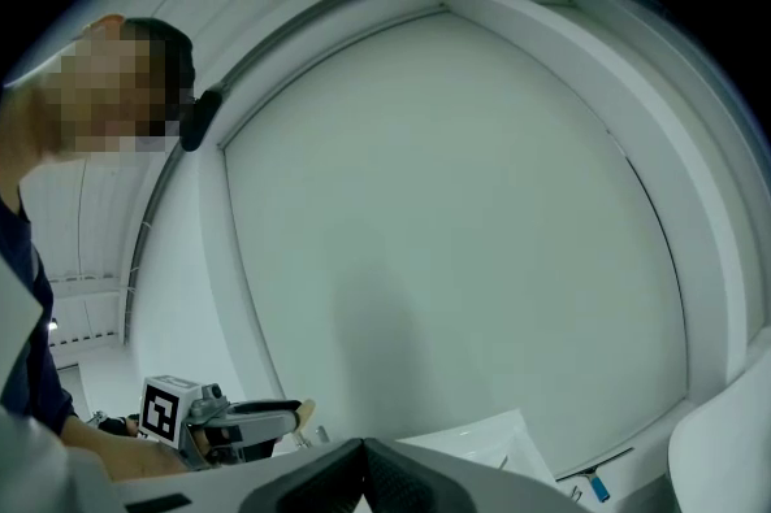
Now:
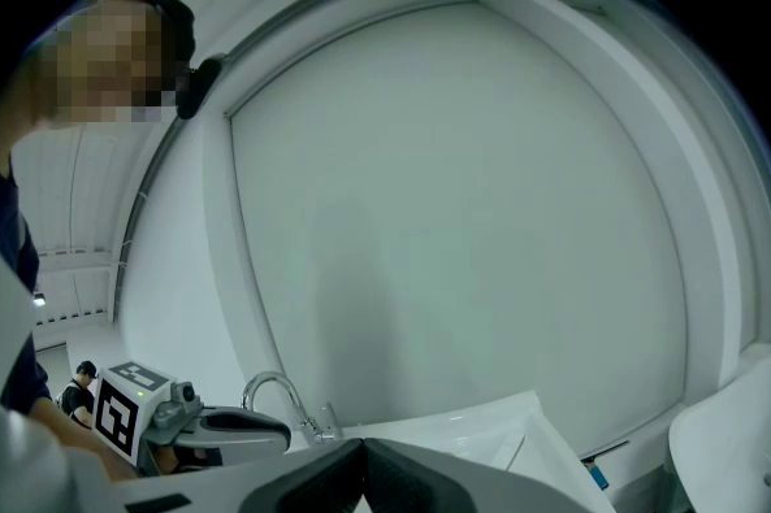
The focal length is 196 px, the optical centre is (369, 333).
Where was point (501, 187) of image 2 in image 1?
[481, 201]
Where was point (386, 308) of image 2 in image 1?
[374, 329]
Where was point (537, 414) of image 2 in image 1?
[520, 433]
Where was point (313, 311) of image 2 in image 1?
[307, 332]
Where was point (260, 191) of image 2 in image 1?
[254, 218]
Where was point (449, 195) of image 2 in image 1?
[429, 214]
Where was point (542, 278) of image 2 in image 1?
[528, 291]
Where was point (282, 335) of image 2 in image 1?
[280, 355]
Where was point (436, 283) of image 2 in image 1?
[420, 303]
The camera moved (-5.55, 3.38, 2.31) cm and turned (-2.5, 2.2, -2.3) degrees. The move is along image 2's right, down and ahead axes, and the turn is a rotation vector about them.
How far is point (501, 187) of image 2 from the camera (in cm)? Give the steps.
Same point in image 1: (481, 201)
Lens distortion: too large to triangulate
Depth ≈ 38.6 cm
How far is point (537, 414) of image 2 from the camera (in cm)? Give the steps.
Same point in image 1: (520, 433)
Lens distortion: too large to triangulate
Depth ≈ 29.9 cm
